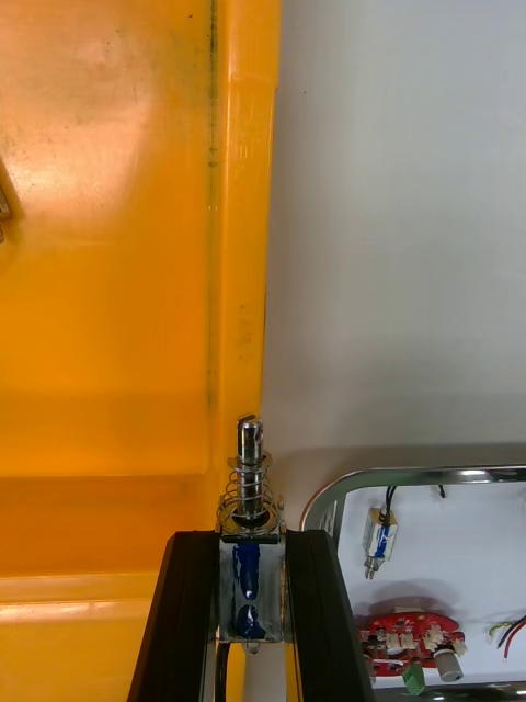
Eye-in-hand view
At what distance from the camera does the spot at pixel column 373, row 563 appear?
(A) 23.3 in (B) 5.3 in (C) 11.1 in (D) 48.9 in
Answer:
C
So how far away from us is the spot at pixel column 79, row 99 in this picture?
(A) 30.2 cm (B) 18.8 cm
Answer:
B
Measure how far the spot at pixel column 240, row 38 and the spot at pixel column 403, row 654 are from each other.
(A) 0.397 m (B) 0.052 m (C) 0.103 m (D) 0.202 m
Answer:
A
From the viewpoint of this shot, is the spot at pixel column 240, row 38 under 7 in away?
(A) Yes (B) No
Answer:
A
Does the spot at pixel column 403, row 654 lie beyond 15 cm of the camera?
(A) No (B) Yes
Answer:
B
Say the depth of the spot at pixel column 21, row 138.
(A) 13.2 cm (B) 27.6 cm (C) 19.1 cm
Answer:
C
